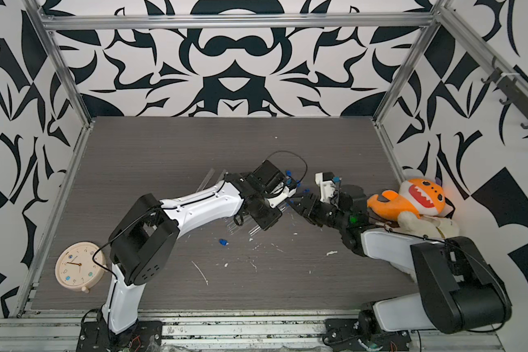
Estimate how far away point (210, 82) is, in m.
1.17
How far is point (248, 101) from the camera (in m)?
1.24
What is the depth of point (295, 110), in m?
1.28
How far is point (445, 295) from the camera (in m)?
0.44
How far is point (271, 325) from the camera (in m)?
0.77
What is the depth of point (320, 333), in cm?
76.3
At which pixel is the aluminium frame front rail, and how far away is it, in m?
(306, 336), 0.763 m
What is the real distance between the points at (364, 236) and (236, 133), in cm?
67.6
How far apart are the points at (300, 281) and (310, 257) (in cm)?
7.7
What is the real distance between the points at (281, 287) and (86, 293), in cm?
51.8
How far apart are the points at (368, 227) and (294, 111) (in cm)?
67.5
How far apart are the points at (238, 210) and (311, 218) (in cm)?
27.3
